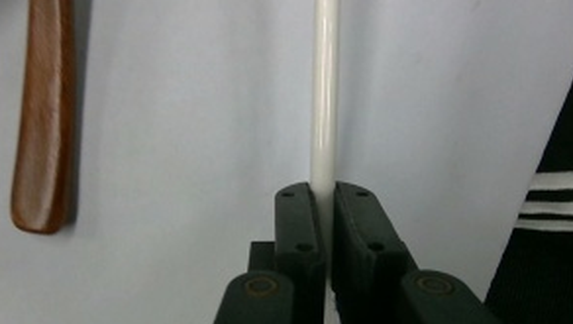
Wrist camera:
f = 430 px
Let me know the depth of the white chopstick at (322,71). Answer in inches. That's 3.3in.
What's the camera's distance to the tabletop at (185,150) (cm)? It's about 13.0cm away.
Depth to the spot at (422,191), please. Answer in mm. Depth: 131mm.
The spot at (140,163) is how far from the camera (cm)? Looks like 13.1cm.
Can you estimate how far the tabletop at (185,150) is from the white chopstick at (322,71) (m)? roughly 0.060m
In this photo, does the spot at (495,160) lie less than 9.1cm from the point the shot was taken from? Nope
